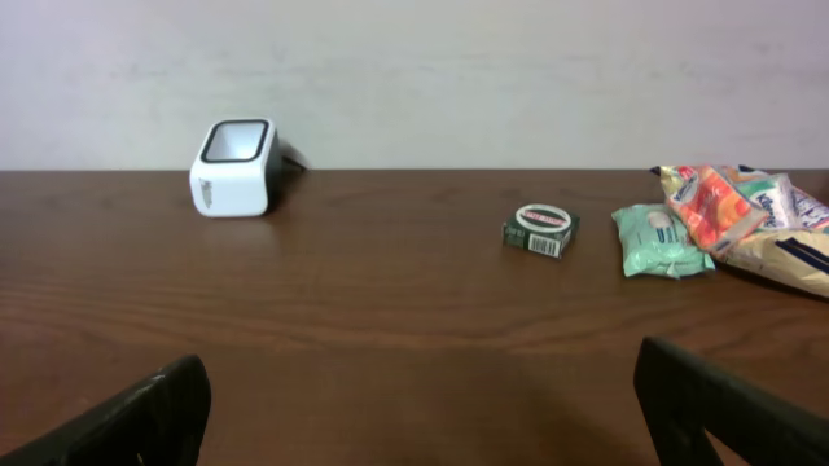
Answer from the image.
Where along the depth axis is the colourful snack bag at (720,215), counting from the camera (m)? ~0.358 m
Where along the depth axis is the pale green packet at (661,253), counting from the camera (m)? ~0.377 m
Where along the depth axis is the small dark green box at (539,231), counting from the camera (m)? ~0.425 m
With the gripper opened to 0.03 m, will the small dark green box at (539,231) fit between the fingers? no
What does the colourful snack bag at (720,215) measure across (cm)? ~7.1 cm
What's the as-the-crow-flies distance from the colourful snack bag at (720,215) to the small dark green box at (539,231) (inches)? ~6.0 in
